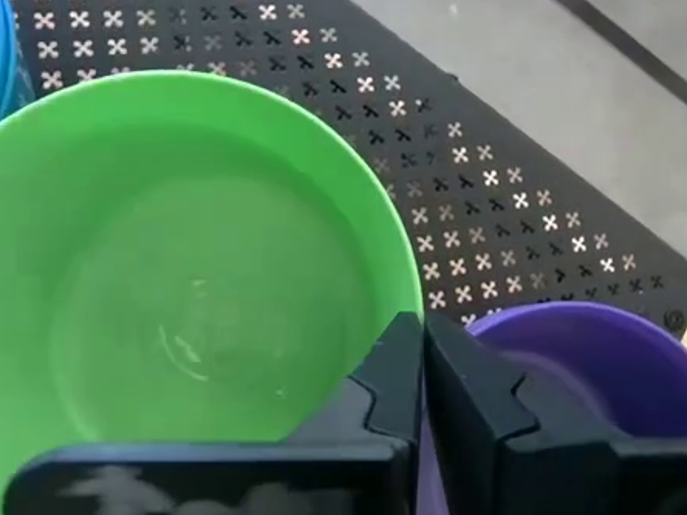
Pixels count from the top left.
1. With depth held fixed, what translation aligns the gripper with the purple mini bowl near 625,365 (cm)?
Right 7.0 centimetres; down 3.7 centimetres
2. What distance along the pointing axis separates the jaws from the purple mini bowl near 625,365 (cm)?
4.7 centimetres
3. Check whether the green bowl near 155,271 sits less than 6 centimetres away from the jaw tips.
No
